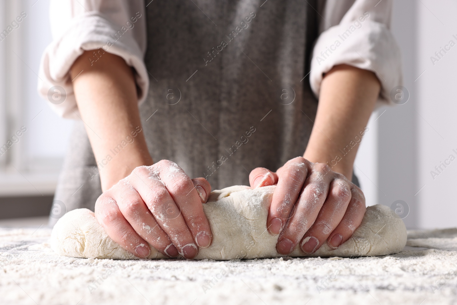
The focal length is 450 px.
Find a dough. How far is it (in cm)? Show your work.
Pixel: (234, 232)
Edge pixels: (53, 232), (404, 229)
Size in the image = √((404 − 53)² + (232 − 229)²) = 351 px
Actual size ≈ 29.5 cm
Distance from the camera = focal length × actual size / size in the image = 450 × 29.5 / 351 = 37.8 cm
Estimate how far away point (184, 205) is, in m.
0.352
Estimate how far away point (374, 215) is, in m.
0.404
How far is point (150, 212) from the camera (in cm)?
35.3
